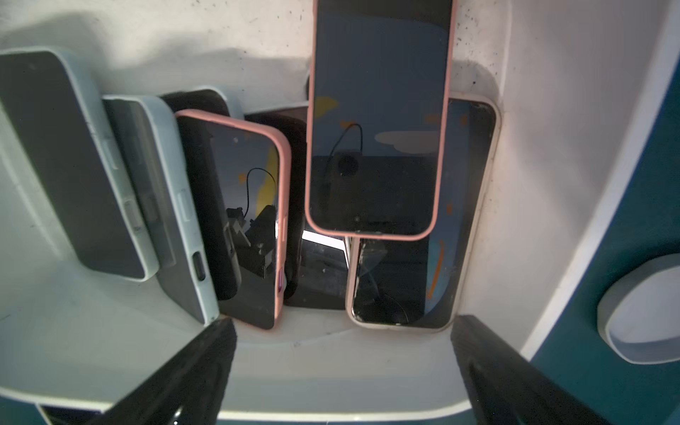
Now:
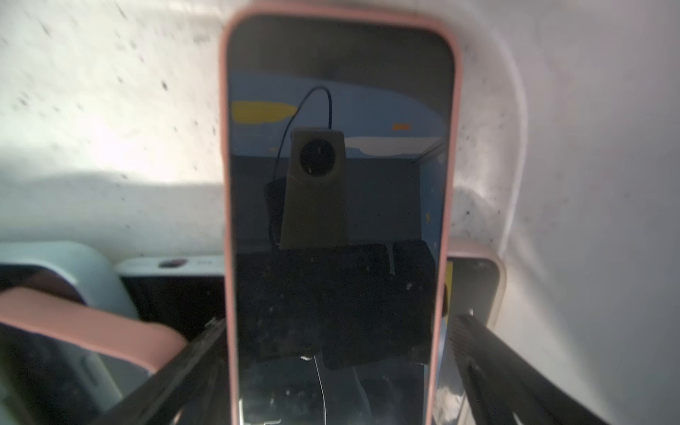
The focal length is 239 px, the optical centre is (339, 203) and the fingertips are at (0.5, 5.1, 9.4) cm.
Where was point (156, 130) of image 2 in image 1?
[267, 18]
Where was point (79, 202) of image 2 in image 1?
[217, 70]
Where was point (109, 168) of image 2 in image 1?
[237, 46]
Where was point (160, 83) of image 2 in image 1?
out of view
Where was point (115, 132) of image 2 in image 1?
[244, 20]
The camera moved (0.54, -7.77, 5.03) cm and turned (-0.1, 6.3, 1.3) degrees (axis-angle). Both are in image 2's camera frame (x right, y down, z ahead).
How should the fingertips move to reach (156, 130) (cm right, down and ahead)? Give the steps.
Same point in image 1: (267, 18)
Lens distortion: small, but non-square pixels can throw off triangulation
Depth ≈ 8.6 cm
Right of the camera = (x − centre x) × depth ÷ focal length = (156 − 339) × 8.6 ÷ 239 = -6.6 cm
Down from the camera = (y − centre y) × depth ÷ focal length = (130 − 203) × 8.6 ÷ 239 = -2.6 cm
Offset = (right, down, depth) − fingertips = (-6.6, -2.6, 8.6) − (0.5, 5.1, 9.4) = (-7.1, -7.7, -0.8) cm
Would closing now pinch that exact spot? no
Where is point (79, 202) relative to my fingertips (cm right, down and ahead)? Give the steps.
Same point in image 1: (217, 70)
Lens distortion: small, but non-square pixels can throw off triangulation
Depth ≈ 9.4 cm
Right of the camera = (x − centre x) × depth ÷ focal length = (79 − 339) × 9.4 ÷ 239 = -10.2 cm
Down from the camera = (y − centre y) × depth ÷ focal length = (202 − 203) × 9.4 ÷ 239 = 0.0 cm
Offset = (right, down, depth) − fingertips = (-10.2, 0.0, 9.4) − (0.5, 5.1, 9.4) = (-10.7, -5.1, 0.0) cm
Would closing now pinch that exact spot? no
